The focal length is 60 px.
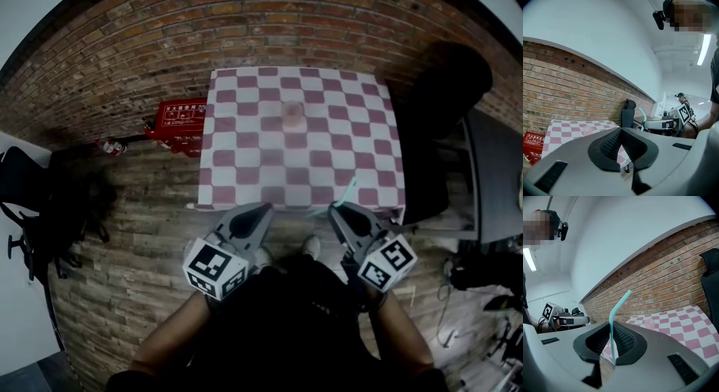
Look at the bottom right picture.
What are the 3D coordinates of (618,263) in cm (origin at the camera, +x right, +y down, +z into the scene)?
(-2.0, -34.3, 59.8)

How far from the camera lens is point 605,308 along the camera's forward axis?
119.8cm

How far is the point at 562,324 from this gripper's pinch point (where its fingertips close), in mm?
162

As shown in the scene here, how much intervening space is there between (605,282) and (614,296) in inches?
11.97

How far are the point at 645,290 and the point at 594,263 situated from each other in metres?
0.881

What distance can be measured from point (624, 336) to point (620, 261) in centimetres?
65.0

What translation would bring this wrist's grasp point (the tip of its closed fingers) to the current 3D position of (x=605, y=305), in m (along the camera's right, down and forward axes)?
(-0.288, 0.187, 1.061)

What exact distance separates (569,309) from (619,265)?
2703 millimetres

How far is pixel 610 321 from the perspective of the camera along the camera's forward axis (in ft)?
0.329

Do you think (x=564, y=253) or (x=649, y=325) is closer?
(x=649, y=325)

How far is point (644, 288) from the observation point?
65.4 cm

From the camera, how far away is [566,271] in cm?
204.4

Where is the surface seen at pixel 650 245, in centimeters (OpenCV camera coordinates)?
(29.4, -44.8, 42.5)

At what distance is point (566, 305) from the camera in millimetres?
1795

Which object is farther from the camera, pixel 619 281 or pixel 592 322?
pixel 592 322

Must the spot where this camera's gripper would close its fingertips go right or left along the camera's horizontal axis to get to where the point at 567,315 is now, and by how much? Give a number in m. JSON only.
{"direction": "left", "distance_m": 0.195}

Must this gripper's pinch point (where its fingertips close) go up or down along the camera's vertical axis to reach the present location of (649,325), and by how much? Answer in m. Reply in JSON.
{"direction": "down", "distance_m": 0.185}

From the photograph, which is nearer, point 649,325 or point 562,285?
point 649,325

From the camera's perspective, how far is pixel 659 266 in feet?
1.662

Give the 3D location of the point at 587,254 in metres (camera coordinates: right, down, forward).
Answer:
(-0.632, -0.789, 0.892)

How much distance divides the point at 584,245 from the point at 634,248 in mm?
1191

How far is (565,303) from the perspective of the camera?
1.802 meters

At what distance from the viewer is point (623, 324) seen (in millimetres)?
92

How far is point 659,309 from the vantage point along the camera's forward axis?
1.966ft

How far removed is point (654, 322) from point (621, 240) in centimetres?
82.5

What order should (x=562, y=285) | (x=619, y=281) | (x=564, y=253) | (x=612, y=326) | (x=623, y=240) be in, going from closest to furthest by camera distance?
(x=612, y=326) → (x=623, y=240) → (x=619, y=281) → (x=564, y=253) → (x=562, y=285)

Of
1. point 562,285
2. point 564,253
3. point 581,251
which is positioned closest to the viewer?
point 581,251
